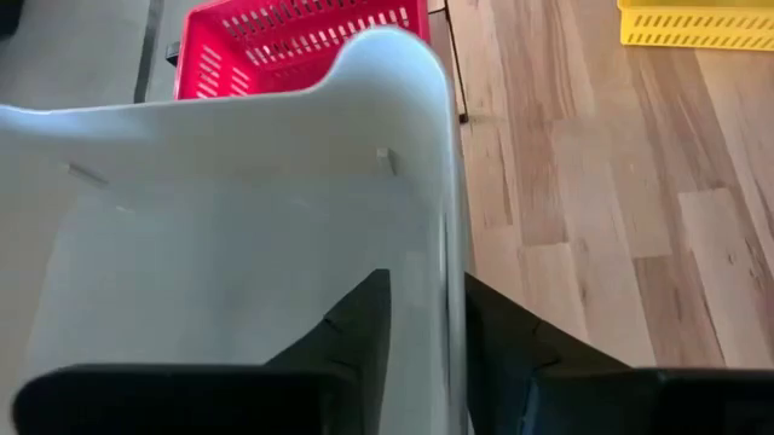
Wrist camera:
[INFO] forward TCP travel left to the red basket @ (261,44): 202mm
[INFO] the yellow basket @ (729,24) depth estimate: 314mm
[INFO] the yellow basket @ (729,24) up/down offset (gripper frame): up 97mm
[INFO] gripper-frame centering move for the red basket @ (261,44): left 100mm, up 79mm
